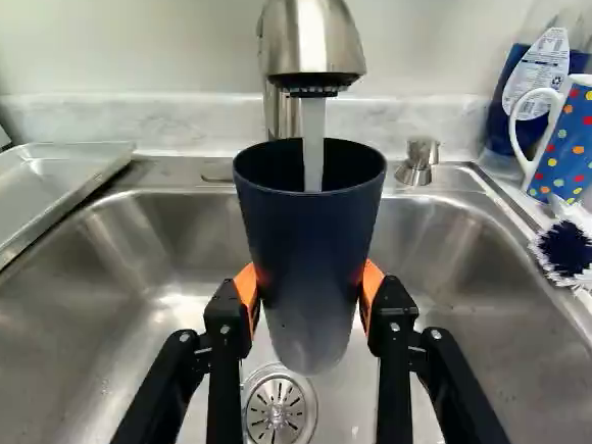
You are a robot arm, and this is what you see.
[request] Now find how far the drain near (278, 413) is from the dotted blue mug near (581, 138). (in centimetres) Tell me briefly.
[reply] Roughly 50 centimetres in a straight line.
[request] Which is the far one, the faucet near (313, 31) or the bottle near (543, 71)? Tell me briefly.
[reply] Probably the bottle.
[request] Could you figure out which of the dotted blue mug near (581, 138) and the drain near (278, 413) is farther away? Tell me briefly.
[reply] The farther one is the drain.
